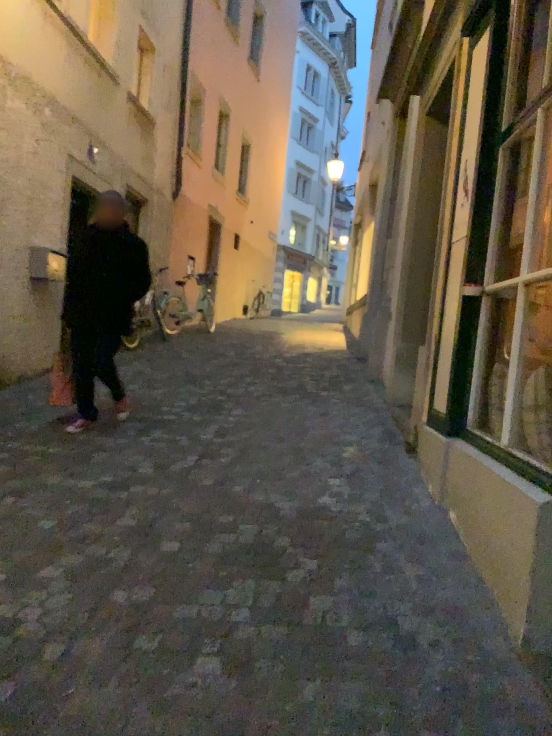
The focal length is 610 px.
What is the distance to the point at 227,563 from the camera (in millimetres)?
2613

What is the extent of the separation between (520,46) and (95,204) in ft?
8.97

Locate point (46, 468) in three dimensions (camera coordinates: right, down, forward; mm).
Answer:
(-1326, 630, 3562)

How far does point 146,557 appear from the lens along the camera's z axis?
2.64m

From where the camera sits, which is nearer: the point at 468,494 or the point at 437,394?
the point at 468,494

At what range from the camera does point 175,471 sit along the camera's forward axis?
12.1 ft

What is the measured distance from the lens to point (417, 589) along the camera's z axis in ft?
8.09

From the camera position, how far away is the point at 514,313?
9.16 ft

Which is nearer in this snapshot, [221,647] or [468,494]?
[221,647]

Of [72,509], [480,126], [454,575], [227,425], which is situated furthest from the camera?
[227,425]

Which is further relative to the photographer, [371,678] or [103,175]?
[103,175]

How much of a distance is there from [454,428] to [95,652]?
204 cm

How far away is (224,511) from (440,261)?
1.85 meters

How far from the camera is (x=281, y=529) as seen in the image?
2963mm

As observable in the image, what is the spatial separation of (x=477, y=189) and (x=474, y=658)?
91.7 inches

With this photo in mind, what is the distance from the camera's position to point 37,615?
7.14 ft

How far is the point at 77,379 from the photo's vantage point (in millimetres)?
4320

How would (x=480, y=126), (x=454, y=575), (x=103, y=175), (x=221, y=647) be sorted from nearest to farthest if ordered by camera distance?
(x=221, y=647) → (x=454, y=575) → (x=480, y=126) → (x=103, y=175)

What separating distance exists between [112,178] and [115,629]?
3175mm

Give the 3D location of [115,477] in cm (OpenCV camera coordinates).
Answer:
(-92, 67, 353)

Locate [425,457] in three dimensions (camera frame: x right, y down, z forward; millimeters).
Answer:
(895, 578, 3656)

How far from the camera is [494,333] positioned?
10.2 feet

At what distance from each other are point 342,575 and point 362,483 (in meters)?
1.14
